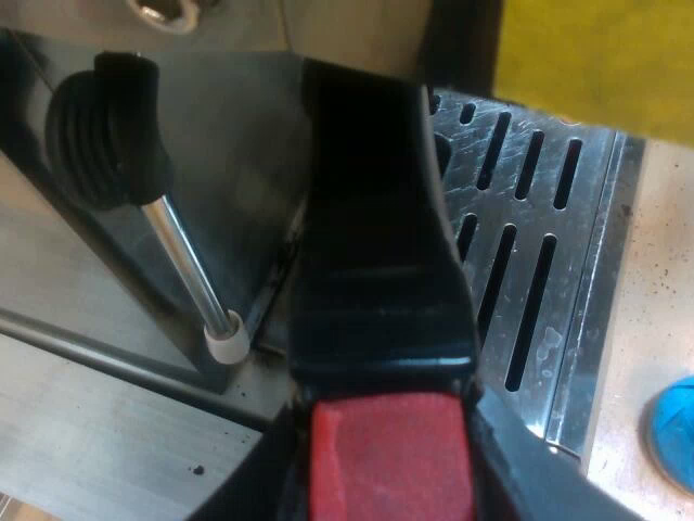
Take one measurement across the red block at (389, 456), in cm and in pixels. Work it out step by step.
Real size ≈ 2.0 cm
Edge pixels: (311, 456), (468, 456)
Apparent size = 468 − 311 = 157 px
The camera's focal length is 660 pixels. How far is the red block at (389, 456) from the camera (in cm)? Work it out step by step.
Depth = focal length × real size / apparent size = 660 × 2.0 / 157 = 8.4 cm
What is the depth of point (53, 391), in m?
0.247
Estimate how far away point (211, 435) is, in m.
0.233
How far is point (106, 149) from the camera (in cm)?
13.1
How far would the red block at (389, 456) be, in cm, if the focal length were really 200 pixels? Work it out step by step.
Depth = focal length × real size / apparent size = 200 × 2.0 / 157 = 2.5 cm
